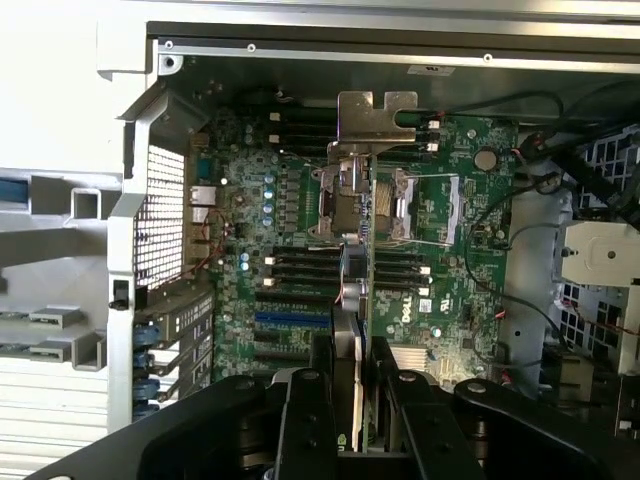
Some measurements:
<question>Check which of point (402, 22) and point (36, 40) is farther from the camera.</question>
<answer>point (36, 40)</answer>
<question>What is the distance between point (36, 40) and point (313, 237), measured point to point? Answer in inches.</question>
<answer>14.0 in</answer>
<question>Looking at this photo, what's the depth of point (505, 185)? Answer in inches.</question>
<answer>14.7 in</answer>
<question>Roughly how much farther back than point (413, 387) is point (630, 213)? Answer in inches.</question>
<answer>7.3 in</answer>
<question>How far off is point (72, 424) from point (505, 185)? Answer in inches.</question>
<answer>20.8 in</answer>
<question>I'd like the distance from the camera to point (313, 237). Answer in inches.</question>
<answer>15.2 in</answer>
